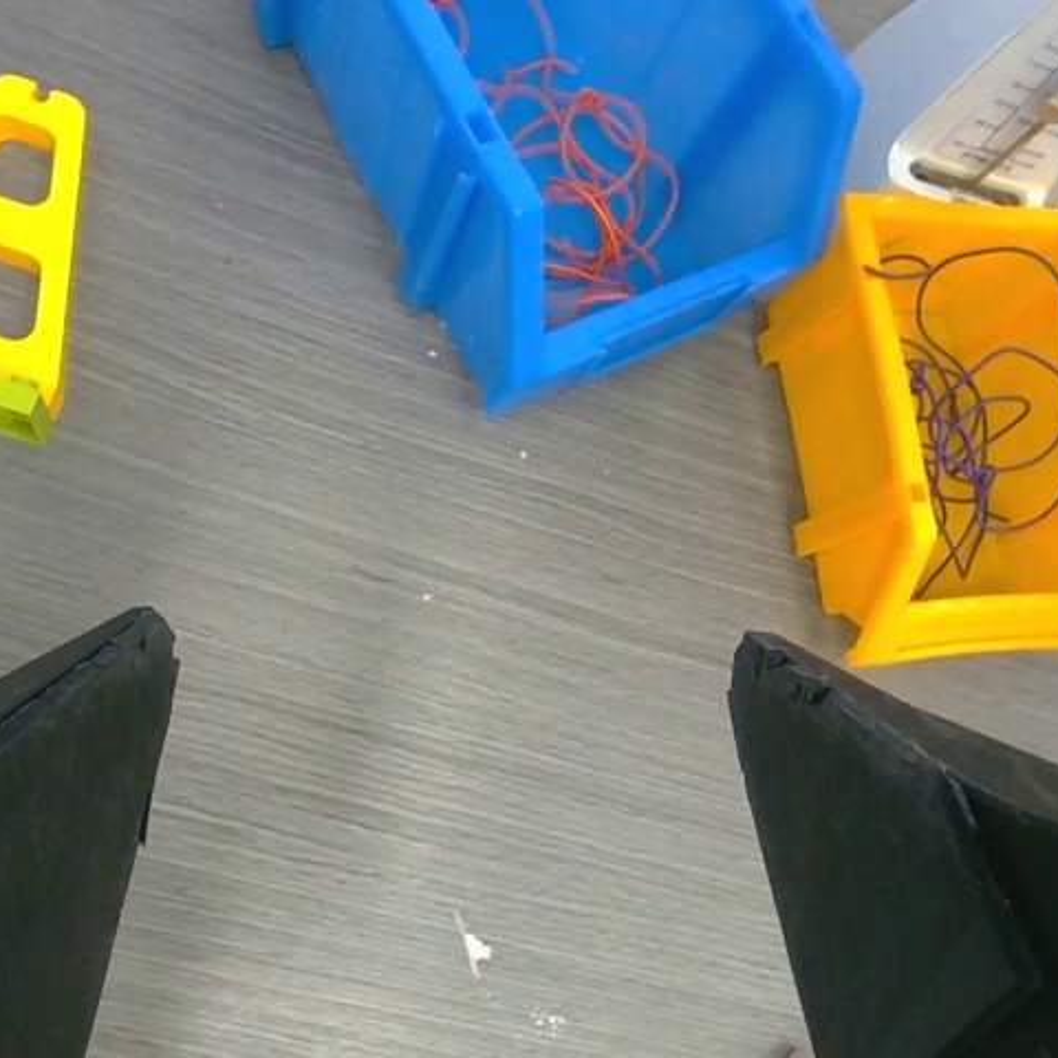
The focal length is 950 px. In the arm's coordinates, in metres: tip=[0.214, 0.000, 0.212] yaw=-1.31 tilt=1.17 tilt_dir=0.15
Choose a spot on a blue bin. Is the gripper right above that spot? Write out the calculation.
Blue bin: pixel (739, 82)
Going straight down, the gripper lands at: (318, 741)
Offset right in the image: about 0.146 m
Offset up in the image: about 0.250 m
Image right, in the arm's axes = (cos(yaw), sin(yaw)) = (cos(-1.31), sin(-1.31)) = (0.258, -0.966)
Image up, in the arm's axes = (-sin(yaw), cos(yaw)) = (0.966, 0.258)
Move = offset right * image right + offset up * image up = 0.146 * (0.258, -0.966) + 0.250 * (0.966, 0.258) = (0.279, -0.077) m
Goal = tip + move = (0.214, 0.000) + (0.279, -0.077) = (0.493, -0.077) m
Length of the move = sqrt(0.279^2 + (-0.077)^2) = 0.289 m
Lined up (within 0.02 m)? 0.289 >= 0.02, so no
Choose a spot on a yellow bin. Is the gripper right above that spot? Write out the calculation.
Yellow bin: pixel (1050, 583)
Going straight down, the gripper lands at: (318, 741)
Offset right in the image: about 0.317 m
Offset up in the image: about 0.072 m
Image right, in the arm's axes = (cos(yaw), sin(yaw)) = (cos(-1.31), sin(-1.31)) = (0.258, -0.966)
Image up, in the arm's axes = (-sin(yaw), cos(yaw)) = (0.966, 0.258)
Move = offset right * image right + offset up * image up = 0.317 * (0.258, -0.966) + 0.072 * (0.966, 0.258) = (0.151, -0.288) m
Goal = tip + move = (0.214, 0.000) + (0.151, -0.288) = (0.365, -0.288) m
Length of the move = sqrt(0.151^2 + (-0.288)^2) = 0.325 m
Lined up (within 0.02 m)? 0.325 >= 0.02, so no
